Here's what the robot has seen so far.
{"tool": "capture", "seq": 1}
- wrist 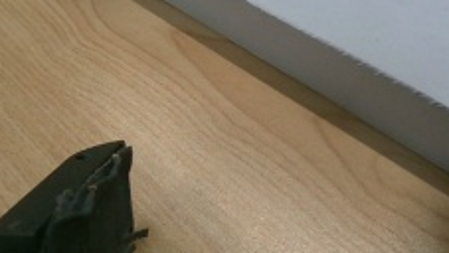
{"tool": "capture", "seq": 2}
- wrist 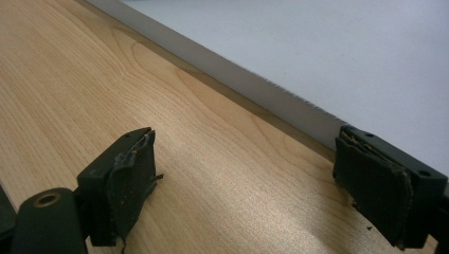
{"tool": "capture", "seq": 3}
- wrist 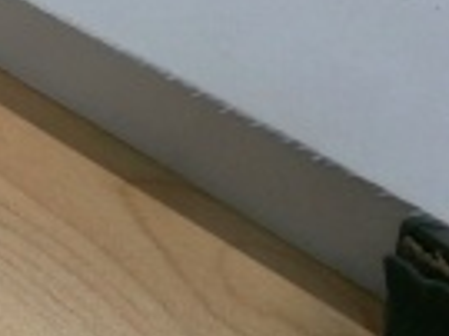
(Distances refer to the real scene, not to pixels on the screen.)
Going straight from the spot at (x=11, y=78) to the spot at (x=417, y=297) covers 8 cm.
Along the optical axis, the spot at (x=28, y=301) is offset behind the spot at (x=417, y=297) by 2 cm.
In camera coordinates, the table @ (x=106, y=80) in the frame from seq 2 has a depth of 14 cm.
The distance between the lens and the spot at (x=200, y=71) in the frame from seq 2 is 14 cm.
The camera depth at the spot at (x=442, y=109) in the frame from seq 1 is 10 cm.
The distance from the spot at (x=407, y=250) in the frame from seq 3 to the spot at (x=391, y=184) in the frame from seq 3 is 2 cm.
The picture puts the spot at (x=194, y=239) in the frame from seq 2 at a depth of 9 cm.
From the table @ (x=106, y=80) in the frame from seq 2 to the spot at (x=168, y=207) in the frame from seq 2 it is 9 cm.
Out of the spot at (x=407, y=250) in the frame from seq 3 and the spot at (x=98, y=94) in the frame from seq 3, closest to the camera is the spot at (x=407, y=250) in the frame from seq 3.
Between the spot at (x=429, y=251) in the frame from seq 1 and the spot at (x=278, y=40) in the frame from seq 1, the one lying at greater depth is the spot at (x=278, y=40) in the frame from seq 1.
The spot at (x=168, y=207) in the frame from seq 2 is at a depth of 10 cm.
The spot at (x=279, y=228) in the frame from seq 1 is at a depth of 10 cm.
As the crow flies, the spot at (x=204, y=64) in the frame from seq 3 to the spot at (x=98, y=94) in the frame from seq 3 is 2 cm.
